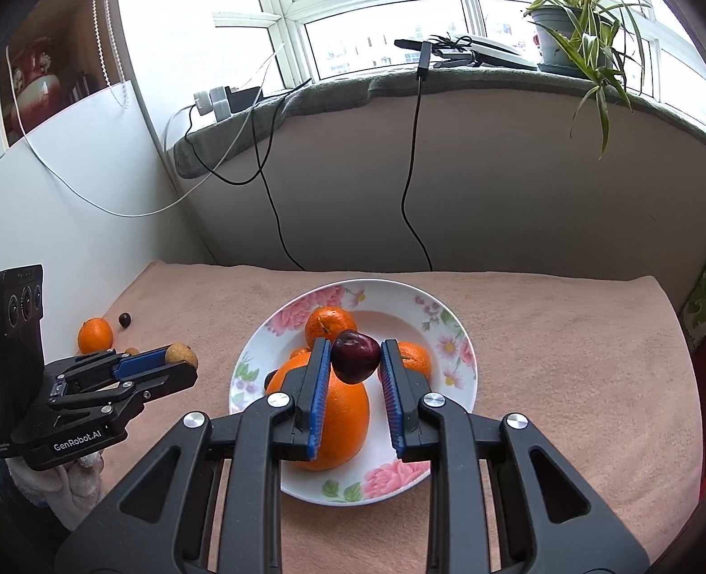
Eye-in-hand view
Which of point (137, 149) or the plate near (445, 317) is the shorter distance from the camera?

the plate near (445, 317)

From the camera, how far is point (246, 242), in cm? A rough figure will do. Spell it out.

fifty-three centimetres

How far from the camera would you say point (345, 204) is, in cm? A rough figure will do. Spell it out.

forty centimetres

Point (283, 360) is it farther from camera than point (427, 366)? (yes/no)

yes

